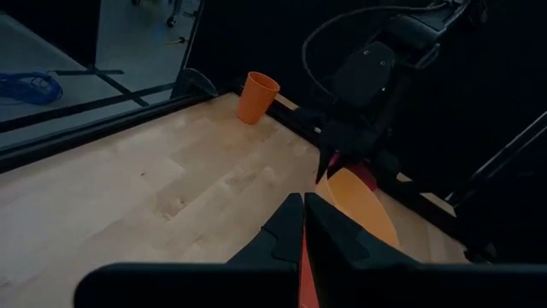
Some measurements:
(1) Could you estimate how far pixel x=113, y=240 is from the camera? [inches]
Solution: 12.4 in
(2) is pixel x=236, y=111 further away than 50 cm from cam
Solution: yep
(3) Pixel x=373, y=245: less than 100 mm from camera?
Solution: yep
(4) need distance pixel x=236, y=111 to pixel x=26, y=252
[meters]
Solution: 0.492 m
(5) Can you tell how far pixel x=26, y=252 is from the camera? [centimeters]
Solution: 26.9 cm
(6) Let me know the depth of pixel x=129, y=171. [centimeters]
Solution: 40.2 cm
